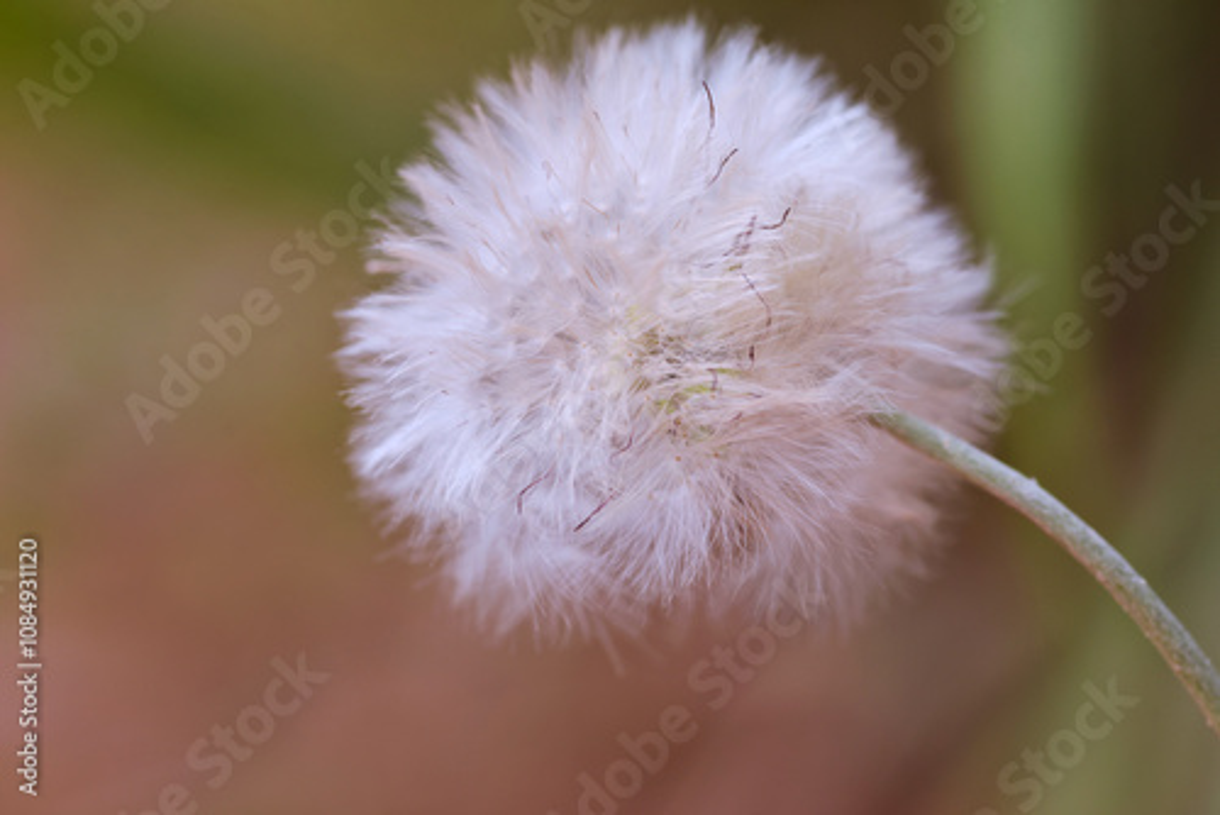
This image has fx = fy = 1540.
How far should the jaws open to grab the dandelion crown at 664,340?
The dandelion crown at 664,340: about 3.2 cm.
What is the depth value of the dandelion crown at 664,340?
About 7.4 cm.
